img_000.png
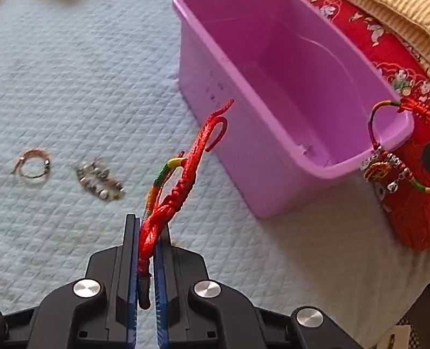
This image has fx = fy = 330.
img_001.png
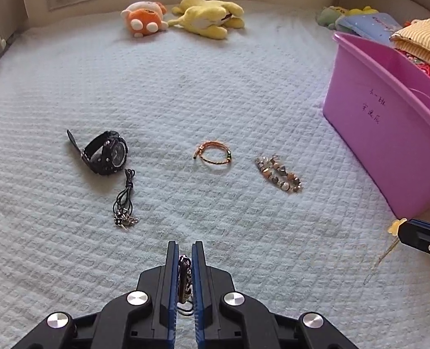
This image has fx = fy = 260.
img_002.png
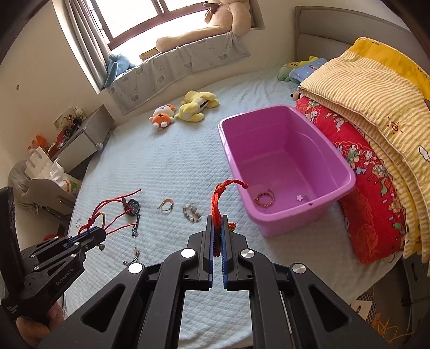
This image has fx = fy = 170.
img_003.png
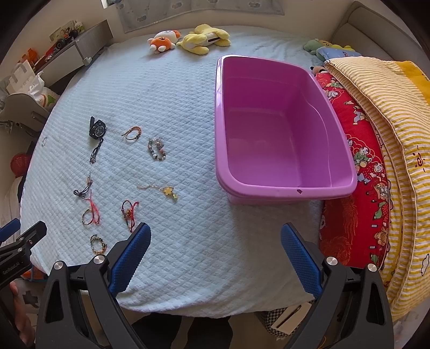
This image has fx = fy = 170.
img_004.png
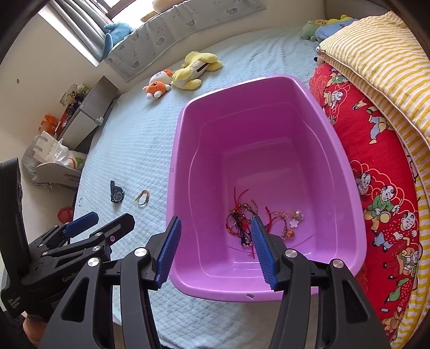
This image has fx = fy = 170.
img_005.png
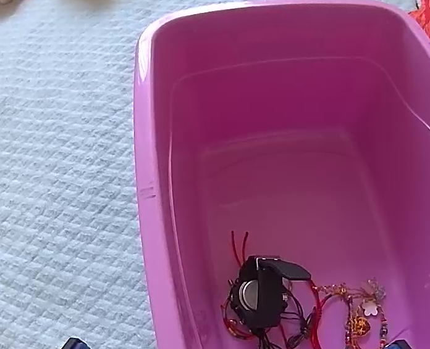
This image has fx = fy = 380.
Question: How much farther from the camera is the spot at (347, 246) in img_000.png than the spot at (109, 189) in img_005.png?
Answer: 7.7 cm

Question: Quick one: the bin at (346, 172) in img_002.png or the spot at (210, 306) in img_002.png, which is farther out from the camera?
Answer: the spot at (210, 306) in img_002.png

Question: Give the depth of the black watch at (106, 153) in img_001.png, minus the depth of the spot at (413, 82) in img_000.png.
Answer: -12.4 cm

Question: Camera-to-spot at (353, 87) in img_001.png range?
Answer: about 40.4 cm

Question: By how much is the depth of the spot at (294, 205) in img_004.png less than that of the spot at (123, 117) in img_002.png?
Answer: 86.5 cm

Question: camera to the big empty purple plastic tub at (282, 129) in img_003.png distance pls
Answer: about 46.1 cm

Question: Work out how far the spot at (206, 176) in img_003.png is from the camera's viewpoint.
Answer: about 40.8 cm

